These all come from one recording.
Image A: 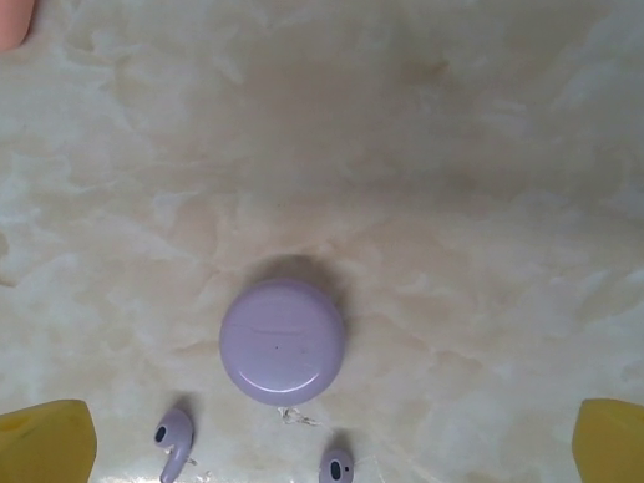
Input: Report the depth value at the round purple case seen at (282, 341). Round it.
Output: 7 inches.
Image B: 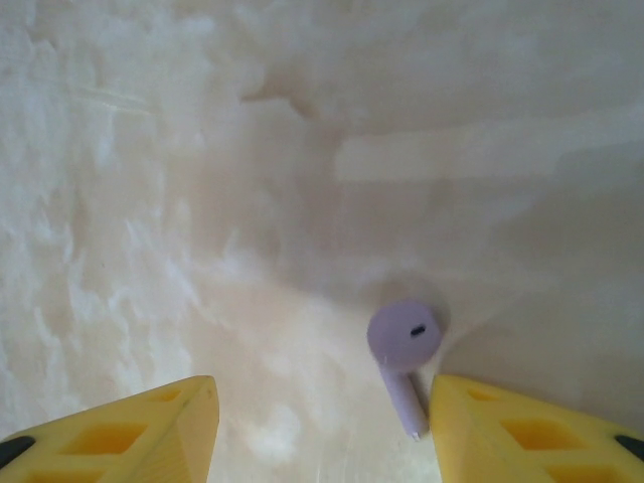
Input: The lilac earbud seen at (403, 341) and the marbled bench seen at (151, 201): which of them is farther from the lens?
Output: The marbled bench.
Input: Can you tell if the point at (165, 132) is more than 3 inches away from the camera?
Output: Yes.
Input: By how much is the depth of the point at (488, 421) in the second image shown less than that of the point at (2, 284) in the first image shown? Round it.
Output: 6 inches.
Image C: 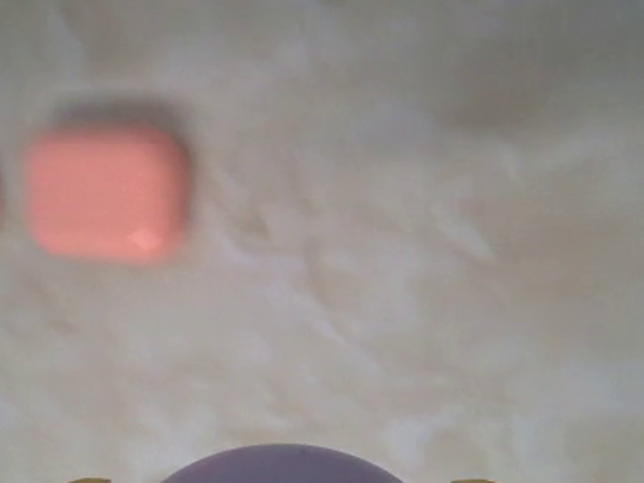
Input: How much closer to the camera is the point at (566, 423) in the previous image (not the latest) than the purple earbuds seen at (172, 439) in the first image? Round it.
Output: 5 inches.
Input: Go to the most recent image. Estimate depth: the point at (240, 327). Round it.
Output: 9 inches.
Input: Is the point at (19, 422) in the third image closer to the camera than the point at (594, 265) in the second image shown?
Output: No.
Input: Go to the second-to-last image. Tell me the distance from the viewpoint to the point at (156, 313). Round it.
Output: 6 inches.
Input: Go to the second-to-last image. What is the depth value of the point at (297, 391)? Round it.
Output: 5 inches.
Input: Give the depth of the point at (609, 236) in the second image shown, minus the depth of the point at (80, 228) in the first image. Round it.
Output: -6 inches.
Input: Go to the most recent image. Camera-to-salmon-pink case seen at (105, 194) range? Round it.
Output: 8 inches.
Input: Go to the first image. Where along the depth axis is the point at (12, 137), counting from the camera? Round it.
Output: 9 inches.
